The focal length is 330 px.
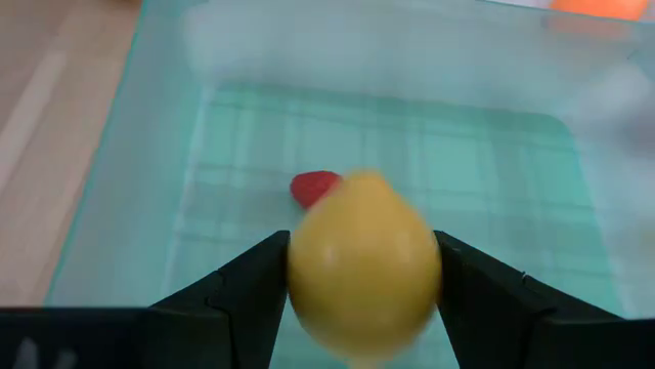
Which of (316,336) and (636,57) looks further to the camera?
(636,57)

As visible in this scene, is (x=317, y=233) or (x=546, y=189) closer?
(x=317, y=233)

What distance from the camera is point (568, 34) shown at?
0.17 m

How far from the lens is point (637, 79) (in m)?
0.18

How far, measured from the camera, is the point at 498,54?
183mm

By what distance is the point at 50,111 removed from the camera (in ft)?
0.58

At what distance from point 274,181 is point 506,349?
0.438 ft

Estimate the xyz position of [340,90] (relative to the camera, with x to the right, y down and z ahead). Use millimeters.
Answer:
(6, -60, 205)

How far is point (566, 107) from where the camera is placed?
0.21m

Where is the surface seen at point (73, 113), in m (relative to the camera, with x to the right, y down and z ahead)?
(-0.140, -0.041, 0.179)

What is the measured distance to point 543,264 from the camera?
0.588 ft

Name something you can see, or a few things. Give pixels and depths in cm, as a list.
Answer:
- round yellow toy lemon [364, 269]: 7.5 cm

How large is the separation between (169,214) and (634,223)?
0.25 meters

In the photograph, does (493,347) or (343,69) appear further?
(343,69)

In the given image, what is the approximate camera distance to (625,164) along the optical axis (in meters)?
0.19

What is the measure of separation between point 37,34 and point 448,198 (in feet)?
0.85

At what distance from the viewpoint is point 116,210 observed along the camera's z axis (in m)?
0.11

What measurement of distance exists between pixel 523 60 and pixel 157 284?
0.22 m
